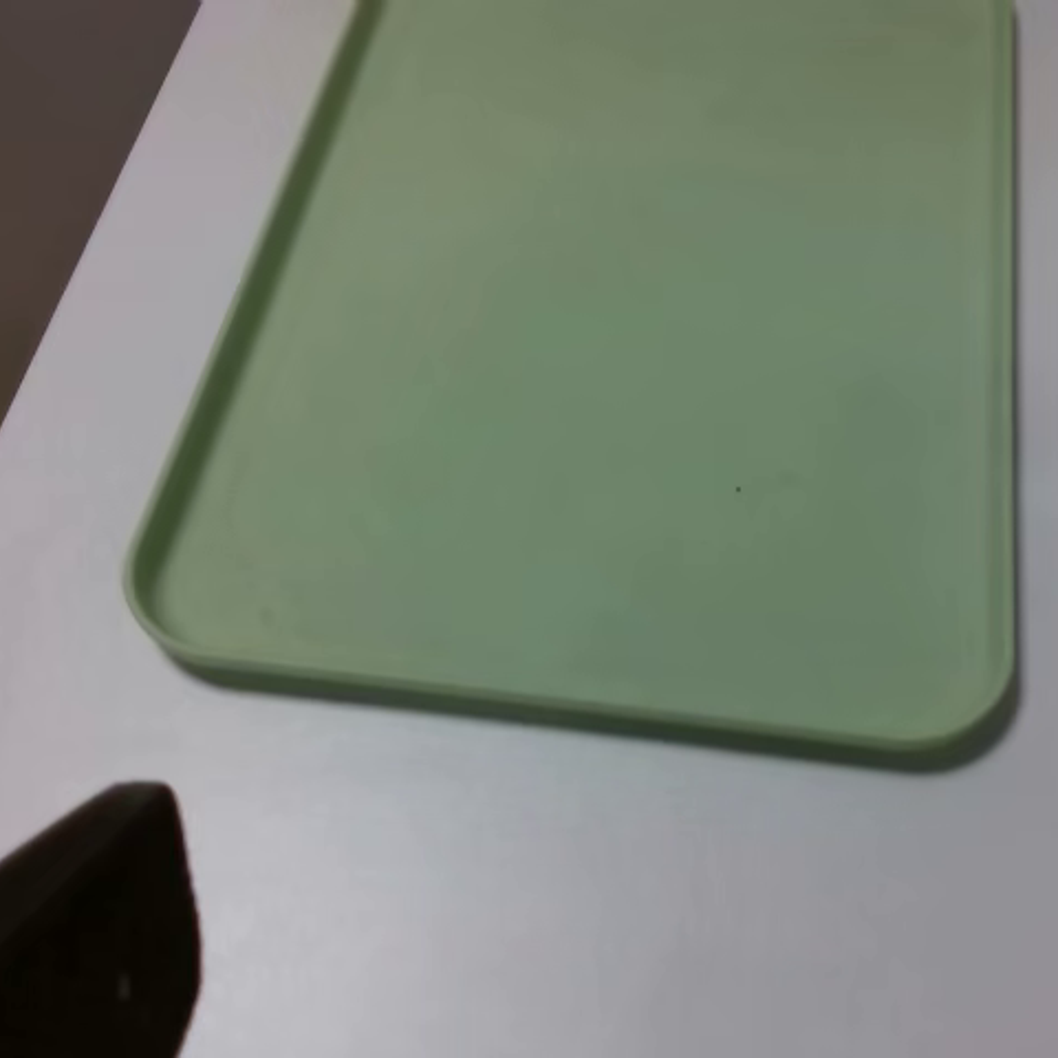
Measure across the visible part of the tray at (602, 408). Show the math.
Actual size ≈ 27.5 cm
Edge pixels: (206, 376), (1010, 376)
Size in the image = 1010 - 206 = 804 px
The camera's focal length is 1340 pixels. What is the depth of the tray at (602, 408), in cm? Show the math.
Distance from the camera = focal length × actual size / size in the image = 1340 × 27.5 / 804 = 45.8 cm
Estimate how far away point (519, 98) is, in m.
0.551
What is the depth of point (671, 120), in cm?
54.2
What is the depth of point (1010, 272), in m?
0.485
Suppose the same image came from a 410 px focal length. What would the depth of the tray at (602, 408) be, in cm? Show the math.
Distance from the camera = focal length × actual size / size in the image = 410 × 27.5 / 804 = 14.0 cm
